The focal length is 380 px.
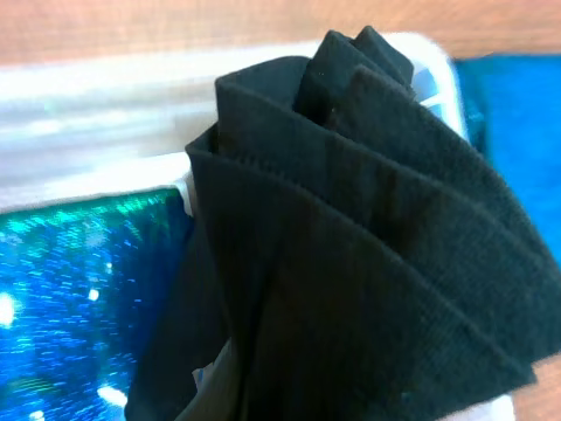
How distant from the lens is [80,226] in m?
0.223

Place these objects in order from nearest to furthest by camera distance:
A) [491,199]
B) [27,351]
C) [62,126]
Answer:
[491,199], [27,351], [62,126]

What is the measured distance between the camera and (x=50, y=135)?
26.2 centimetres

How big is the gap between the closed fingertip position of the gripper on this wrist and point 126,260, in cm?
16.0

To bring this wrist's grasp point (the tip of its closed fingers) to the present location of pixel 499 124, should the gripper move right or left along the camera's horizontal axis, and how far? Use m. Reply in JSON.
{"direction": "right", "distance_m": 0.172}

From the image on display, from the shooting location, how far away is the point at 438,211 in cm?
7.4

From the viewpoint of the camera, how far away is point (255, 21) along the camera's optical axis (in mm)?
307

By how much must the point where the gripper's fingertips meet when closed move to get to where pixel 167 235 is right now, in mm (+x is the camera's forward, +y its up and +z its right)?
(143, 18, -68)

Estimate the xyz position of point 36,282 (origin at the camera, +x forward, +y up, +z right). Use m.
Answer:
(0.213, -0.041, -0.140)

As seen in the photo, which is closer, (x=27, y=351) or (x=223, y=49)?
(x=27, y=351)

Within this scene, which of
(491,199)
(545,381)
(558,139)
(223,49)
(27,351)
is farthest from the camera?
(545,381)

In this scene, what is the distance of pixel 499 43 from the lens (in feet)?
1.212

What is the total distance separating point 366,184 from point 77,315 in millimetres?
201

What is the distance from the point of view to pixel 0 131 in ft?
0.833

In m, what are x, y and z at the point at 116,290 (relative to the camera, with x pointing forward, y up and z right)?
(0.223, -0.048, -0.098)

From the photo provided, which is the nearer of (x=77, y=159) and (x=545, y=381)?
(x=77, y=159)

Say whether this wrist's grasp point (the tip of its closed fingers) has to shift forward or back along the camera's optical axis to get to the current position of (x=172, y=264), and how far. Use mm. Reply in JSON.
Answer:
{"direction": "forward", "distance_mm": 142}

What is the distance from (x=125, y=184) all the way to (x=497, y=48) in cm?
36.2

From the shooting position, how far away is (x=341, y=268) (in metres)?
0.075

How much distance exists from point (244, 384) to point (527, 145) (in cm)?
33.5

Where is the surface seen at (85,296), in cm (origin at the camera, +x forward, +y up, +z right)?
(21.8, -5.0, -11.4)

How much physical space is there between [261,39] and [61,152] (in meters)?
0.176

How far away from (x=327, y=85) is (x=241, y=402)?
0.289 ft

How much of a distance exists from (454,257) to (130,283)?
0.658 feet

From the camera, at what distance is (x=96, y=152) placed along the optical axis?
0.269 meters

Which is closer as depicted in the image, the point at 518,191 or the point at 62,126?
the point at 62,126

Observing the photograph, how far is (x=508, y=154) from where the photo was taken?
0.300 meters
